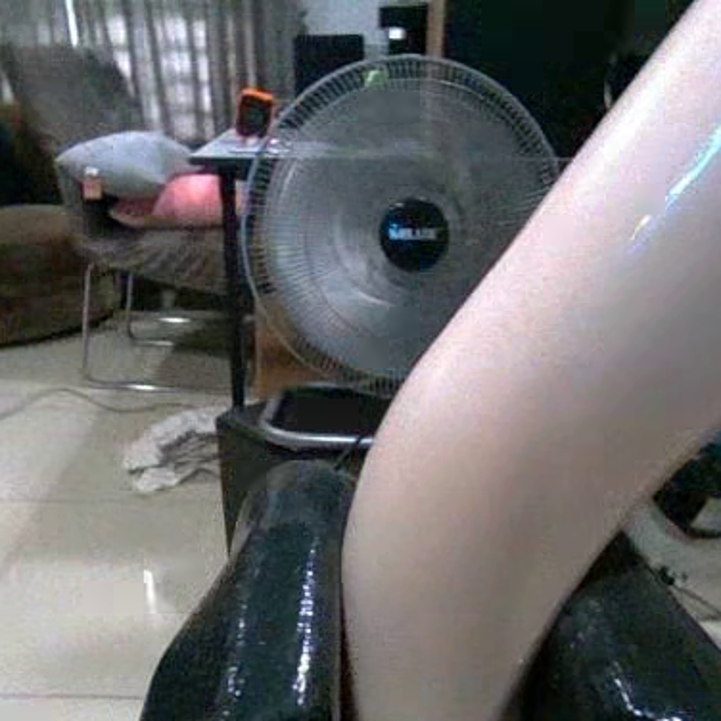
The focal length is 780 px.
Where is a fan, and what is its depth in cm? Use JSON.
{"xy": [399, 177], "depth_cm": 99.4}
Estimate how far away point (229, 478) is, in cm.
125.0
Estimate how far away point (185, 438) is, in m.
1.59
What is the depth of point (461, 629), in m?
0.07
